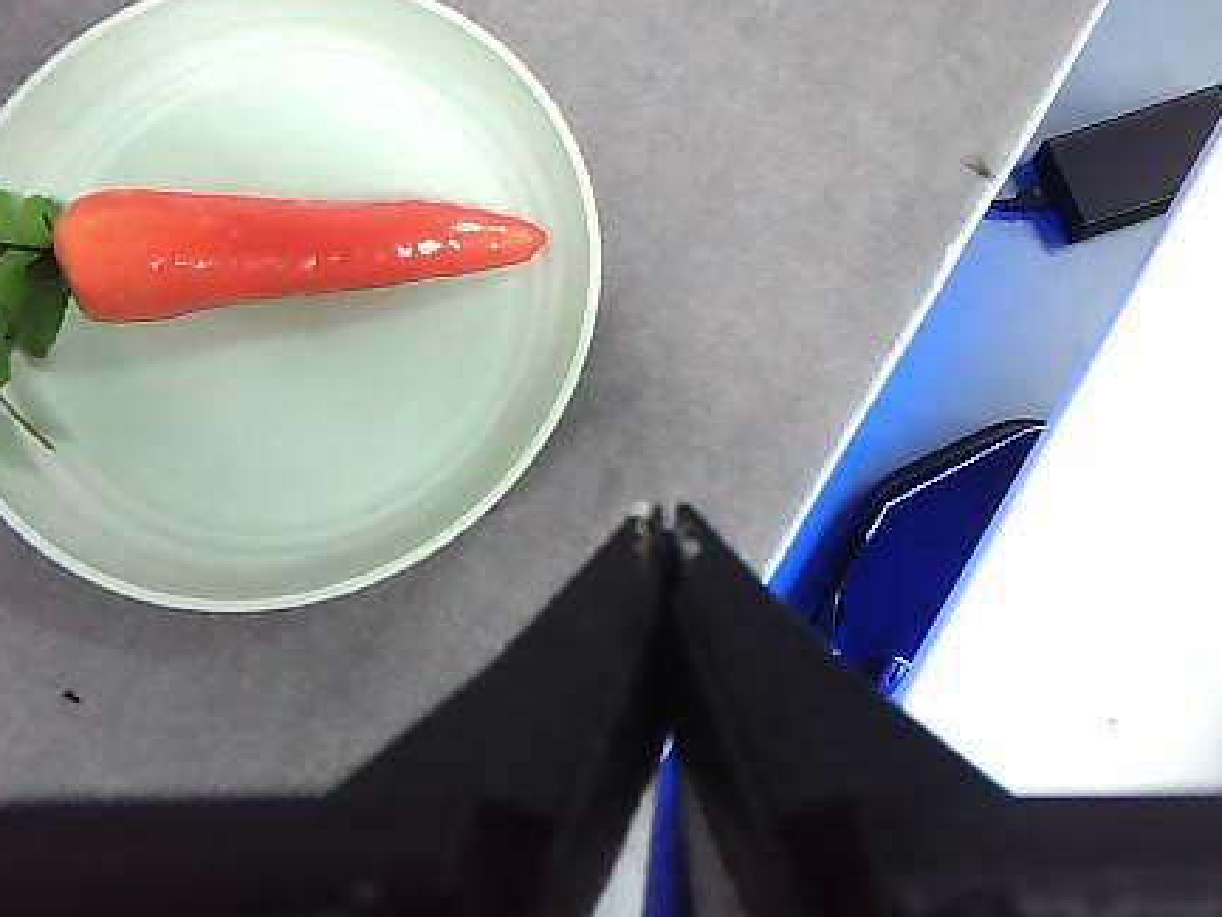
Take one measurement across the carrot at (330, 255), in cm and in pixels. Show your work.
True size: about 13.4 cm
Endpoints: (55, 255), (531, 255)
Size in pixels = 531 - 55 = 476 px
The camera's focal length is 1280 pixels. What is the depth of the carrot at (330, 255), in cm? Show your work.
Depth = focal length * true size / size in pixels = 1280 * 13.4 / 476 = 36.0 cm
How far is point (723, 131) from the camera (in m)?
0.418
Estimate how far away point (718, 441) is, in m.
0.391
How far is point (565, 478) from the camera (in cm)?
38.8
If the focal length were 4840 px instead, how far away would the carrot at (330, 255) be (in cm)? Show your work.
Depth = focal length * true size / size in pixels = 4840 * 13.4 / 476 = 136.3 cm
